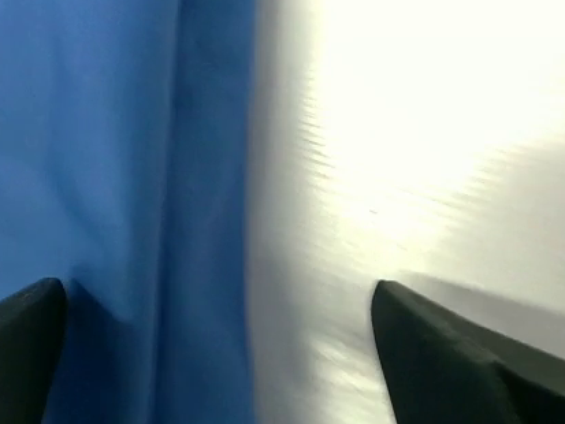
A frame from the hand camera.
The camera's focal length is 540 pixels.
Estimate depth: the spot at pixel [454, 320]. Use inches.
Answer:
Its depth is about 4.5 inches.
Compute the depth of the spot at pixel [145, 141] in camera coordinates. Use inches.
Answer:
Close to 5.5 inches.
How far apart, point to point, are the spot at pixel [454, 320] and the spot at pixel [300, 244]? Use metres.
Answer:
Best guess: 0.079 metres.
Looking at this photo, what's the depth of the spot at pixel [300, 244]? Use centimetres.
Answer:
That's 18.7 centimetres.
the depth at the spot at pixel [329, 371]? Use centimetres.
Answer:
The camera is 18.4 centimetres from the spot at pixel [329, 371].
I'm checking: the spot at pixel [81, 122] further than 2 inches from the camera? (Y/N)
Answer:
Y
